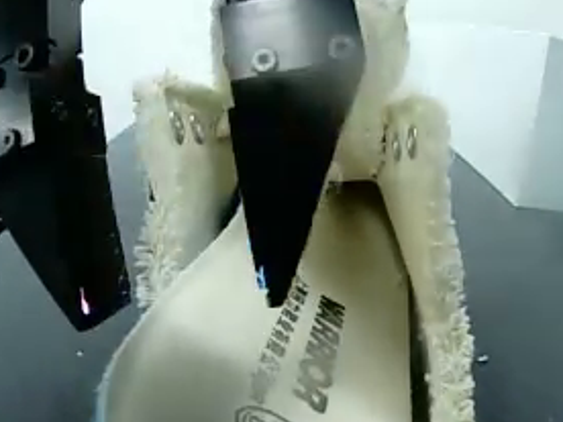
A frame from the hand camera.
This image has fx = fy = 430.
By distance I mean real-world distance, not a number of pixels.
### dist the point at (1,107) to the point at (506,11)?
51 inches or so.

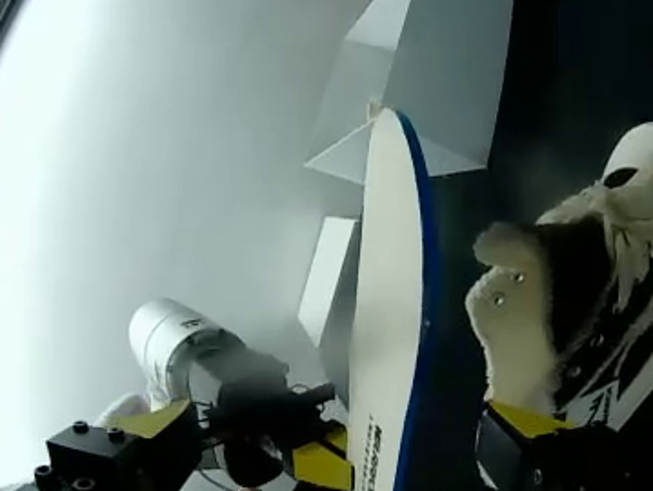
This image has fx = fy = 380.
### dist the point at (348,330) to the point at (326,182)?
41 inches or so.

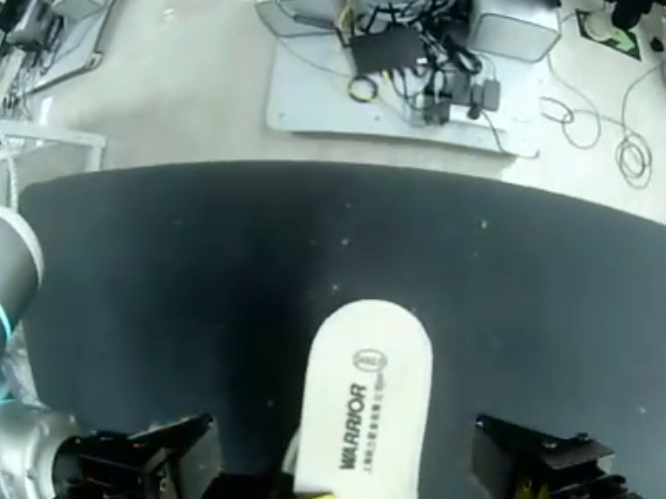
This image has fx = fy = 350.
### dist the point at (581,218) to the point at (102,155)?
61 inches or so.

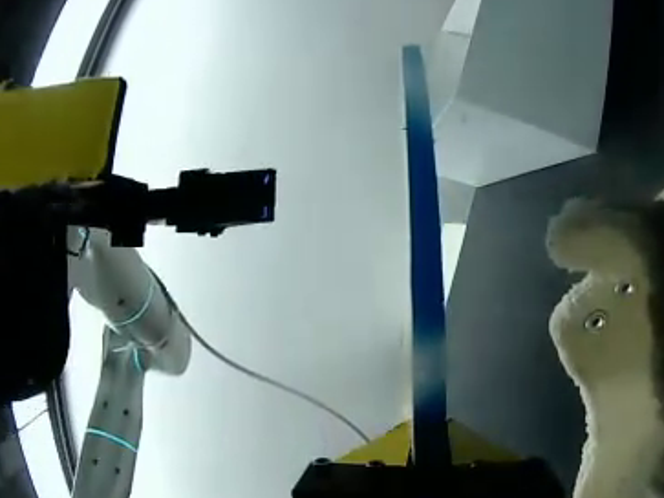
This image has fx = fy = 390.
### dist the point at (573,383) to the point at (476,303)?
11 inches or so.

